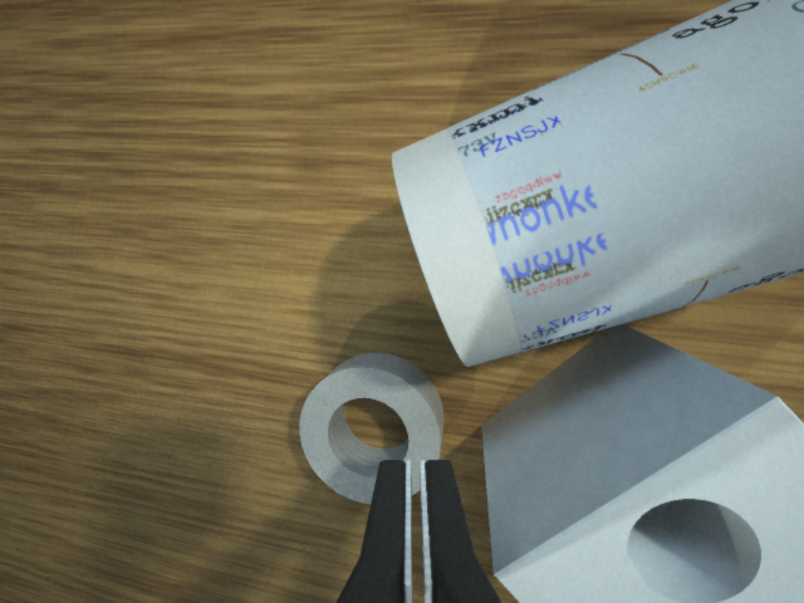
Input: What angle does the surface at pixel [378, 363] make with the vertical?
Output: 1 degree
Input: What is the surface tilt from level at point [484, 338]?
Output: 40 degrees
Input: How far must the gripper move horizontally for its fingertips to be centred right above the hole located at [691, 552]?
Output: 0.058 meters
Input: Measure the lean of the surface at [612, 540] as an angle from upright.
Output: 90 degrees
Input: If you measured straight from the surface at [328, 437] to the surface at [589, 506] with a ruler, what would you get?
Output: 0.093 meters
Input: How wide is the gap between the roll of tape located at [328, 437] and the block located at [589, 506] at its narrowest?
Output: 0.015 meters
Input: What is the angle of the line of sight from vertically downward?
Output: 13 degrees
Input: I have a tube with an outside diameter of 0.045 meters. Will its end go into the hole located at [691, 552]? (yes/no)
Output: no
